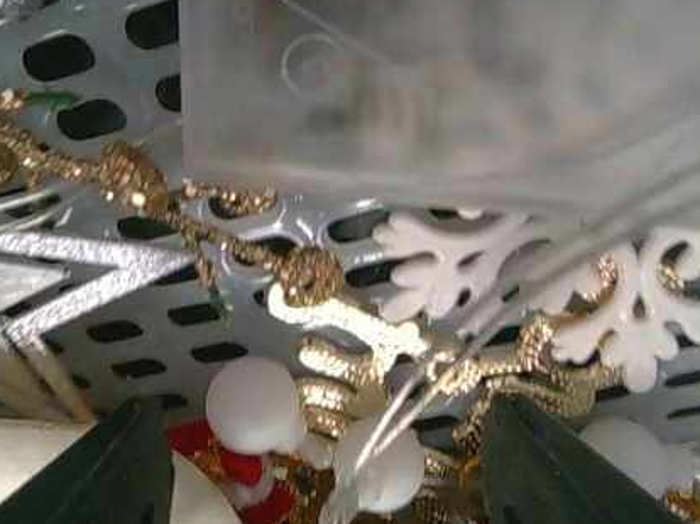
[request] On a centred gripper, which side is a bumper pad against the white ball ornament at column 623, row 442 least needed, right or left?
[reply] left
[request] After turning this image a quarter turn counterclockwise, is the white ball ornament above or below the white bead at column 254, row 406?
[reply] above
